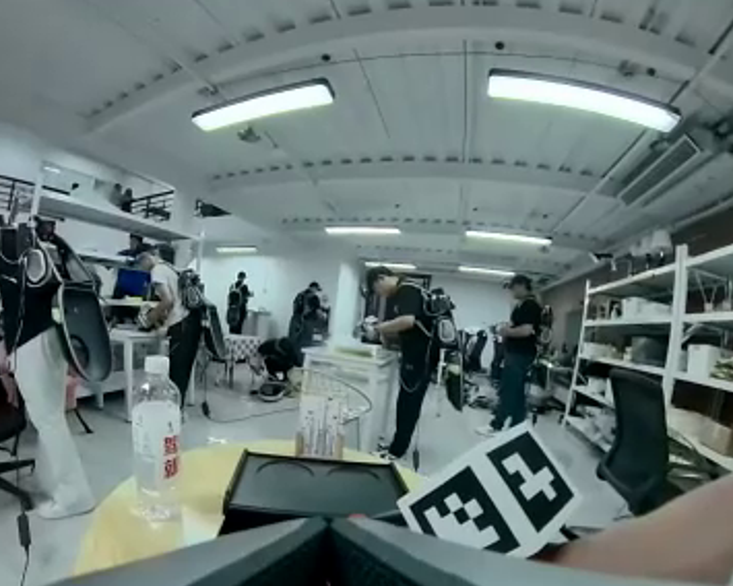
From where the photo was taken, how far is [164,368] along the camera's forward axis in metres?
0.334

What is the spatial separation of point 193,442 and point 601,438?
151.39 inches

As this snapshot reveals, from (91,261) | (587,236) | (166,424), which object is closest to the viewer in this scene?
(166,424)

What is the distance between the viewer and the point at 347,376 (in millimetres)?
2087

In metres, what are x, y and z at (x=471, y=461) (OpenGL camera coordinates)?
(0.062, -0.092, -0.157)

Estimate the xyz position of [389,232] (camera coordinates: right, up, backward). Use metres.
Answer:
(0.342, 0.917, -4.797)

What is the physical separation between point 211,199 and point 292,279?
1759mm

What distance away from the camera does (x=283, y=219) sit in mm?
5069

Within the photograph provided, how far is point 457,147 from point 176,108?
8.831ft

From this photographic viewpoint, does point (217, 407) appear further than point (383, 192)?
No

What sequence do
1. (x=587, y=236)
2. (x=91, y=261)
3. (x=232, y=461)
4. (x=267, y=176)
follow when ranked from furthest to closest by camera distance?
(x=587, y=236), (x=267, y=176), (x=91, y=261), (x=232, y=461)

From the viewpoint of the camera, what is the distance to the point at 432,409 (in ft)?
12.468

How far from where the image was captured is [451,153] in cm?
329.2

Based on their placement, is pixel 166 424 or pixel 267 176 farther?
pixel 267 176

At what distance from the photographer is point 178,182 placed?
367.0 cm

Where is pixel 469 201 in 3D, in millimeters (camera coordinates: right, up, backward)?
(1380, 1256, -4236)

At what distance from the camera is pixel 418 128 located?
292.9 cm

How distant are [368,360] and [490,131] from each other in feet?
7.737

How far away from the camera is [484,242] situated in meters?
4.923

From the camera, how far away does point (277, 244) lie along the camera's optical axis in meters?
5.137

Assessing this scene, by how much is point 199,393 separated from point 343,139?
10.381 ft

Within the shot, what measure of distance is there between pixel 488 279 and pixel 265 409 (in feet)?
12.534

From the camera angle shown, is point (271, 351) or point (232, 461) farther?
point (271, 351)
